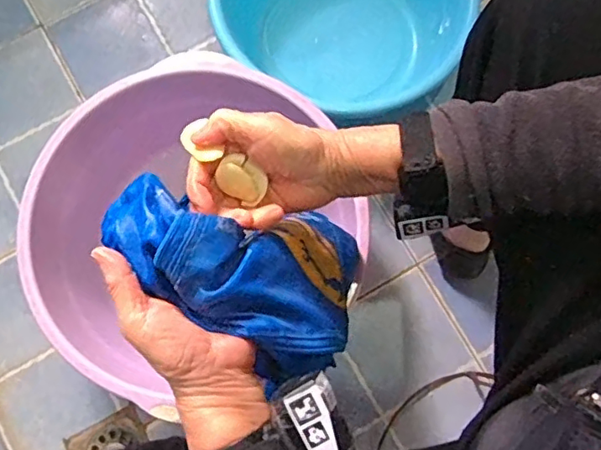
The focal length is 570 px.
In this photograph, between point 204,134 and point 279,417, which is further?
point 204,134

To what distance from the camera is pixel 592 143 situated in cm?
34.8

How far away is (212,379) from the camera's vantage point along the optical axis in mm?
350

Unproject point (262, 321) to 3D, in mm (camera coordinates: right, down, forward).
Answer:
(-25, 63, 371)

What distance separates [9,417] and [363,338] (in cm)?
47.8

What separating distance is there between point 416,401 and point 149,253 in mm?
523

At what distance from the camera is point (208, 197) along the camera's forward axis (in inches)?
15.43

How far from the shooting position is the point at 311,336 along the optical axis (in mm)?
390

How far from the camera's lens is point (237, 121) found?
38.1cm

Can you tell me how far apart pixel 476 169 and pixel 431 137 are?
36mm

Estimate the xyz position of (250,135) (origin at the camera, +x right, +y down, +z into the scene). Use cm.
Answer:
(-3.3, -6.0, 38.2)

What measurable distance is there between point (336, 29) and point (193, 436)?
670 millimetres

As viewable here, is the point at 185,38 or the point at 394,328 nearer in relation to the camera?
the point at 394,328

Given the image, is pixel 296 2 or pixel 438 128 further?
pixel 296 2

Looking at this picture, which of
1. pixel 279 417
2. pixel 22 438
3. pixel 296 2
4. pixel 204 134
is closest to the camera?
pixel 279 417

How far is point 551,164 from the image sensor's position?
1.184ft

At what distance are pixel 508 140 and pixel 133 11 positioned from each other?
689 mm

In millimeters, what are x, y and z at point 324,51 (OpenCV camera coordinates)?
(36, -259, 856)

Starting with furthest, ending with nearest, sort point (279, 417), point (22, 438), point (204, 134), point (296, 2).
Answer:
point (296, 2)
point (22, 438)
point (204, 134)
point (279, 417)

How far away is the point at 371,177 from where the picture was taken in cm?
39.9

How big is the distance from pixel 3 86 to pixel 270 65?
394 millimetres

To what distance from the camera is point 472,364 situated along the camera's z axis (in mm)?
766

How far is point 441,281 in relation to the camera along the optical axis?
0.785 metres
